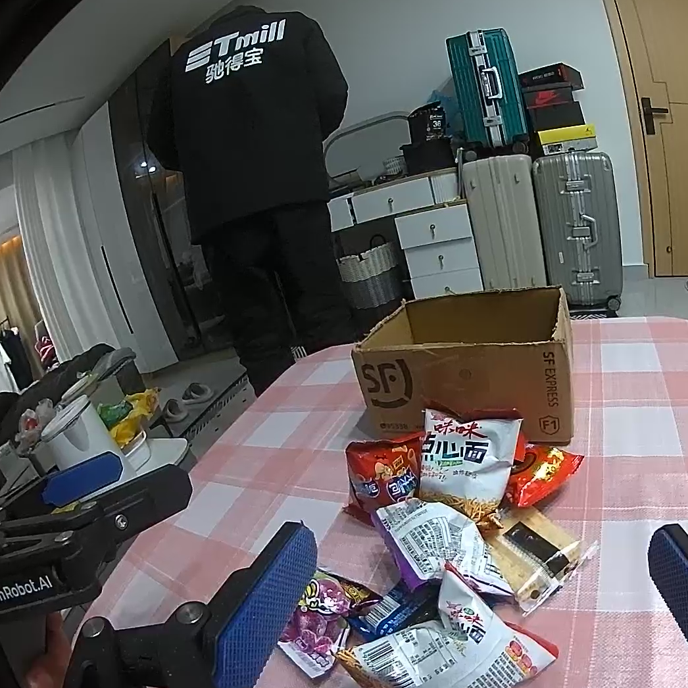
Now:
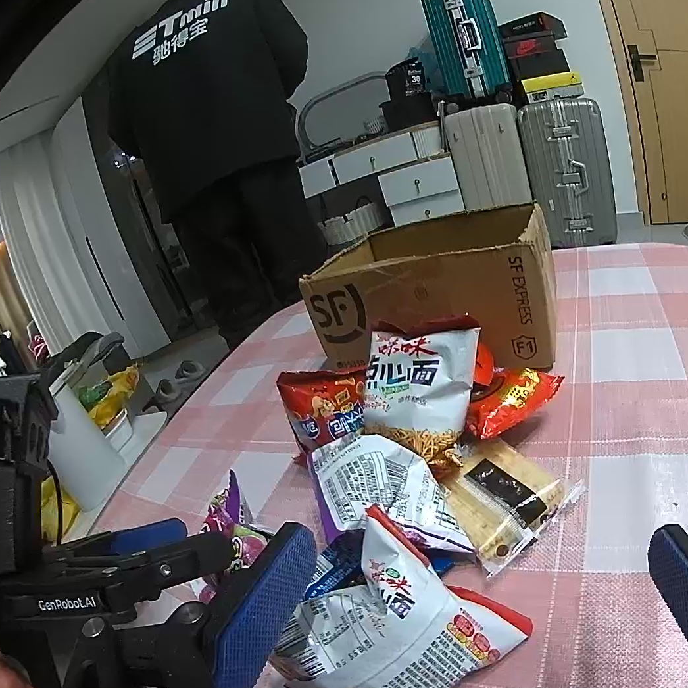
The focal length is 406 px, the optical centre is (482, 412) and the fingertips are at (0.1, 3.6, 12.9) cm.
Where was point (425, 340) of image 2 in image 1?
[476, 425]
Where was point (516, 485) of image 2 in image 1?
[544, 543]
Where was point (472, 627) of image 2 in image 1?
[521, 649]
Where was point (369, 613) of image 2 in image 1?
[453, 640]
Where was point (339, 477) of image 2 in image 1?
[414, 536]
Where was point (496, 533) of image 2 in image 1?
[530, 581]
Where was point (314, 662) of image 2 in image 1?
[406, 677]
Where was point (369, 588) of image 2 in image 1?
[443, 622]
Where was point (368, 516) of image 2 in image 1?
[445, 569]
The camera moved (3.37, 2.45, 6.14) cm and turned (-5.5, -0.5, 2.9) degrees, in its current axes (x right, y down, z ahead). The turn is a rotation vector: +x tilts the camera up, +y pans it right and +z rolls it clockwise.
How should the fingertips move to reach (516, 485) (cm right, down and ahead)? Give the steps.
Same point in image 1: (544, 543)
Lens distortion: too large to triangulate
Estimated depth ≈ 23.2 cm
Right of the camera = (x - centre x) × depth / focal length = (516 - 482) × 23.2 / 406 = 1.9 cm
Down from the camera = (y - centre y) × depth / focal length = (485 - 412) × 23.2 / 406 = 4.2 cm
From the fingertips = (right, down, depth) - fingertips = (1.9, 4.2, 23.2) - (0.1, 3.6, 12.9) = (1.8, 0.6, 10.3) cm
Between the fingers? no
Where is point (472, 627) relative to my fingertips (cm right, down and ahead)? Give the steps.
Same point in image 1: (521, 649)
Lens distortion: too large to triangulate
Estimated depth ≈ 14.8 cm
Right of the camera ≈ -0.4 cm
Down from the camera ≈ 8.7 cm
From the fingertips = (right, down, depth) - fingertips = (-0.4, 8.7, 14.8) - (0.1, 3.6, 12.9) = (-0.5, 5.1, 1.9) cm
Between the fingers? no
